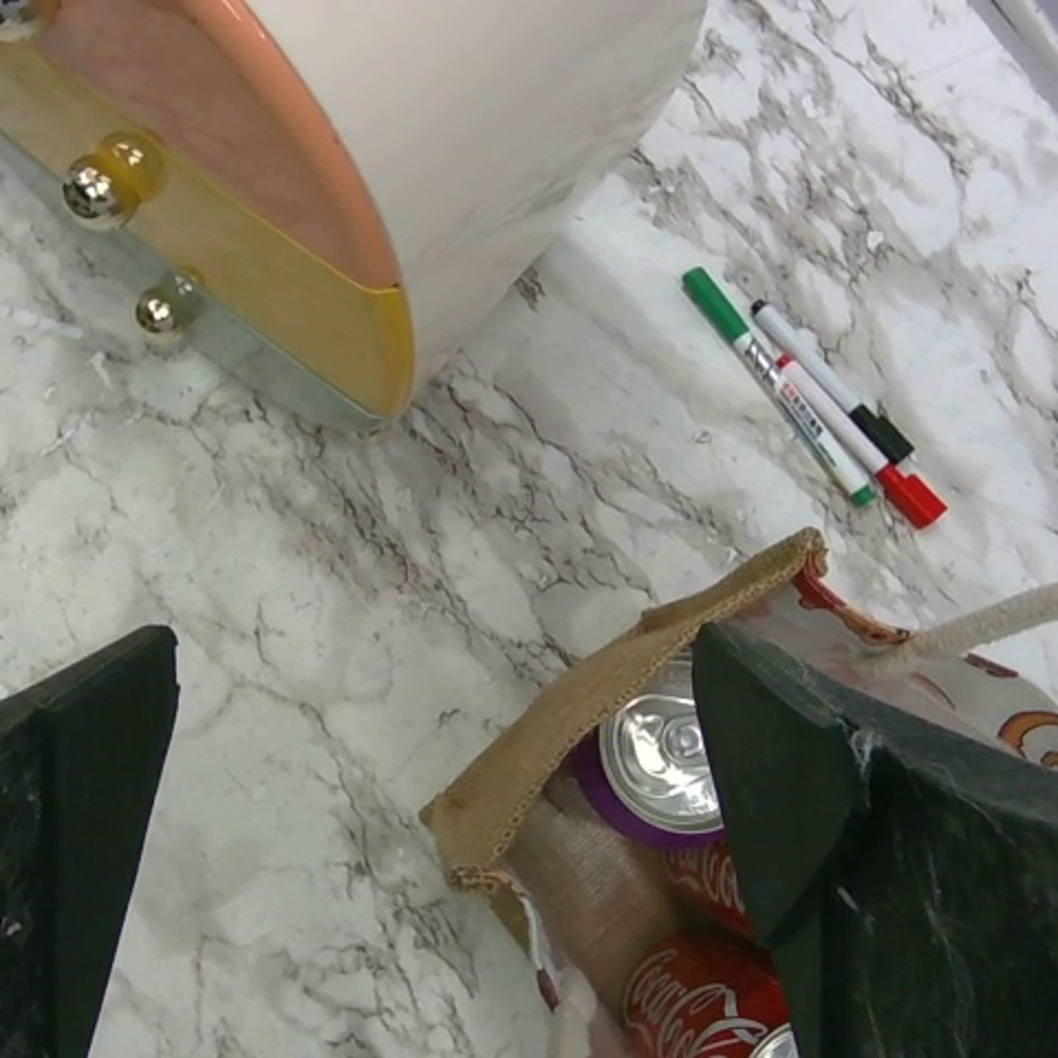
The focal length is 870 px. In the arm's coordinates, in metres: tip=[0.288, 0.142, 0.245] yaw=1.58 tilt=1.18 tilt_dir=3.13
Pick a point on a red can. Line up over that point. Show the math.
Red can: pixel (704, 997)
Where the gripper would land: (420, 733)
Gap right in the picture ~ 0.089 m
Gap up in the picture ~ -0.089 m
Picture right, in the arm's axes = (cos(yaw), sin(yaw)) = (cos(1.58), sin(1.58)) = (-0.009, 1.000)
Picture up, in the arm's axes = (-sin(yaw), cos(yaw)) = (-1.000, -0.009)
Move = gap right * picture right + gap up * picture up = 0.089 * (-0.009, 1.000) + (-0.089) * (-1.000, -0.009) = (0.088, 0.090) m
New position = tip + move = (0.288, 0.142) + (0.088, 0.090) = (0.376, 0.232) m
Distance to move = sqrt(0.088**2 + 0.090**2) = 0.126 m
Lined up already (within 0.02 m)? 0.126 >= 0.02, so no
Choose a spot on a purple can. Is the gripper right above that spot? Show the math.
Purple can: pixel (640, 770)
Where the gripper would land: (420, 733)
Gap right in the picture ~ 0.064 m
Gap up in the picture ~ -0.019 m
Picture right, in the arm's axes = (cos(yaw), sin(yaw)) = (cos(1.58), sin(1.58)) = (-0.009, 1.000)
Picture up, in the arm's axes = (-sin(yaw), cos(yaw)) = (-1.000, -0.009)
Move = gap right * picture right + gap up * picture up = 0.064 * (-0.009, 1.000) + (-0.019) * (-1.000, -0.009) = (0.018, 0.064) m
New position = tip + move = (0.288, 0.142) + (0.018, 0.064) = (0.306, 0.206) m
Distance to move = sqrt(0.018**2 + 0.064**2) = 0.066 m
Lined up (within 0.02 m)? 0.066 >= 0.02, so no
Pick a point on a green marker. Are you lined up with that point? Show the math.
Green marker: pixel (704, 292)
Where the gripper would land: (420, 733)
Gap right in the picture ~ 0.138 m
Gap up in the picture ~ 0.210 m
Picture right, in the arm's axes = (cos(yaw), sin(yaw)) = (cos(1.58), sin(1.58)) = (-0.009, 1.000)
Picture up, in the arm's axes = (-sin(yaw), cos(yaw)) = (-1.000, -0.009)
Move = gap right * picture right + gap up * picture up = 0.138 * (-0.009, 1.000) + 0.210 * (-1.000, -0.009) = (-0.211, 0.136) m
New position = tip + move = (0.288, 0.142) + (-0.211, 0.136) = (0.077, 0.278) m
Distance to move = sqrt((-0.211)**2 + 0.136**2) = 0.251 m
Lined up (within 0.02 m)? 0.251 >= 0.02, so no
